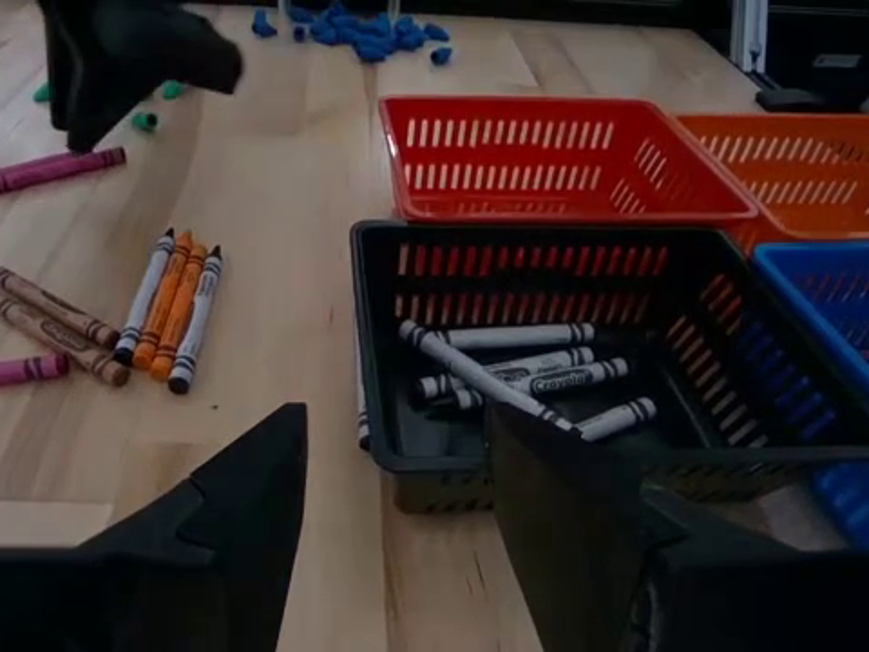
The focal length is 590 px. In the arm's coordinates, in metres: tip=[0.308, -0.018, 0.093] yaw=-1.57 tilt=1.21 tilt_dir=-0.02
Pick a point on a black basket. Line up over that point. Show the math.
Black basket: pixel (761, 419)
Spot straight below the gripper: (374, 645)
Gap right in the picture ≈ 0.142 m
Gap up in the picture ≈ 0.069 m
Picture right, in the arm's axes = (cos(yaw), sin(yaw)) = (cos(-1.57), sin(-1.57)) = (0.001, -1.000)
Picture up, in the arm's axes = (-sin(yaw), cos(yaw)) = (1.000, 0.001)
Move = gap right × picture right + gap up × picture up = 0.142 × (0.001, -1.000) + 0.069 × (1.000, 0.001) = (0.069, -0.142) m
New position = tip + move = (0.308, -0.018) + (0.069, -0.142) = (0.377, -0.160) m
Length of the move = √(0.069² + (-0.142)²) = 0.158 m
Lined up already (within 0.02 m)? 0.158 ≥ 0.02, so no
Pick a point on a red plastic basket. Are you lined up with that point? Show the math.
Red plastic basket: pixel (524, 160)
Spot straight below the gripper: (374, 645)
Gap right in the picture ≈ 0.089 m
Gap up in the picture ≈ 0.244 m
Picture right, in the arm's axes = (cos(yaw), sin(yaw)) = (cos(-1.57), sin(-1.57)) = (0.001, -1.000)
Picture up, in the arm's axes = (-sin(yaw), cos(yaw)) = (1.000, 0.001)
Move = gap right × picture right + gap up × picture up = 0.089 × (0.001, -1.000) + 0.244 × (1.000, 0.001) = (0.244, -0.089) m
New position = tip + move = (0.308, -0.018) + (0.244, -0.089) = (0.552, -0.107) m
Length of the move = √(0.244² + (-0.089)²) = 0.260 m
Lined up (within 0.02 m)? 0.260 ≥ 0.02, so no
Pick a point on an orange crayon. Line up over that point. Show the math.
Orange crayon: pixel (181, 301)
Spot straight below the gripper: (374, 645)
Gap right in the picture ≈ -0.084 m
Gap up in the picture ≈ 0.139 m
Picture right, in the arm's axes = (cos(yaw), sin(yaw)) = (cos(-1.57), sin(-1.57)) = (0.001, -1.000)
Picture up, in the arm's axes = (-sin(yaw), cos(yaw)) = (1.000, 0.001)
Move = gap right × picture right + gap up × picture up = -0.084 × (0.001, -1.000) + 0.139 × (1.000, 0.001) = (0.139, 0.084) m
New position = tip + move = (0.308, -0.018) + (0.139, 0.084) = (0.447, 0.066) m
Length of the move = √(0.139² + 0.084²) = 0.162 m
Lined up already (within 0.02 m)? 0.162 ≥ 0.02, so no
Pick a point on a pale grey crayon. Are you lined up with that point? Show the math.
Pale grey crayon: pixel (549, 334)
Spot straight below the gripper: (374, 645)
Gap right in the picture ≈ 0.080 m
Gap up in the picture ≈ 0.124 m
Picture right, in the arm's axes = (cos(yaw), sin(yaw)) = (cos(-1.57), sin(-1.57)) = (0.001, -1.000)
Picture up, in the arm's axes = (-sin(yaw), cos(yaw)) = (1.000, 0.001)
Move = gap right × picture right + gap up × picture up = 0.080 × (0.001, -1.000) + 0.124 × (1.000, 0.001) = (0.124, -0.080) m
New position = tip + move = (0.308, -0.018) + (0.124, -0.080) = (0.432, -0.098) m
Length of the move = √(0.124² + (-0.080)²) = 0.148 m
Lined up (within 0.02 m)? 0.148 ≥ 0.02, so no
